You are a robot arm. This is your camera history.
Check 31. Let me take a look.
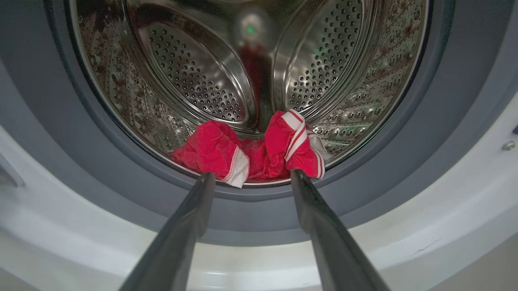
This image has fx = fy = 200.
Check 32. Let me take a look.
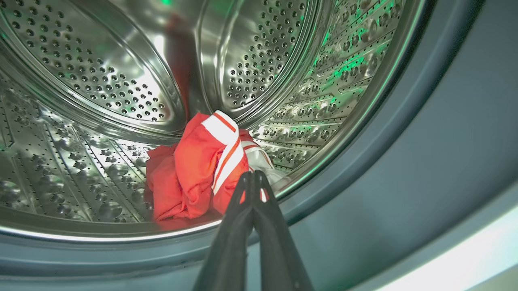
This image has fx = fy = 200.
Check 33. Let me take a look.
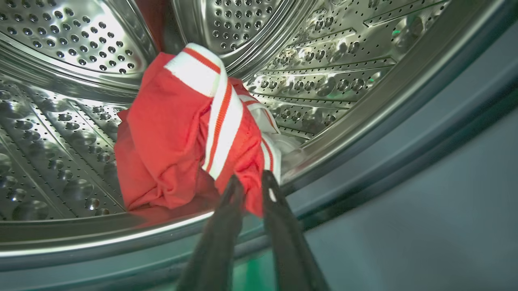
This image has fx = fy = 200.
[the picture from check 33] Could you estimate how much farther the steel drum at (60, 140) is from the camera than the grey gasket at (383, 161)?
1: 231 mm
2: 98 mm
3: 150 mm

3: 150 mm

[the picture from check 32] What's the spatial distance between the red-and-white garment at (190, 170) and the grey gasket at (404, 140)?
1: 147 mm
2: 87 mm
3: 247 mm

1: 147 mm

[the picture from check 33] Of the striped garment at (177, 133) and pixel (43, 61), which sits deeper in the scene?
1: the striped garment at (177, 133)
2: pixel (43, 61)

2: pixel (43, 61)

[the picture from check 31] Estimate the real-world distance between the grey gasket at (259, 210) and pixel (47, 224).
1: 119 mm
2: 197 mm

2: 197 mm

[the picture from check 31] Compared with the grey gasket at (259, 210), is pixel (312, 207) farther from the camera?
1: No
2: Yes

1: No

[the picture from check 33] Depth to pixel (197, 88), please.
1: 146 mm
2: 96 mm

2: 96 mm

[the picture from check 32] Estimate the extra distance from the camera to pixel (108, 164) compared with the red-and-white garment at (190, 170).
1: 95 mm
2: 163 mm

2: 163 mm

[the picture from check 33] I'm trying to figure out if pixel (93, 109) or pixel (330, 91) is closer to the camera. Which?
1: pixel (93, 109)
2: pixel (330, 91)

2: pixel (330, 91)

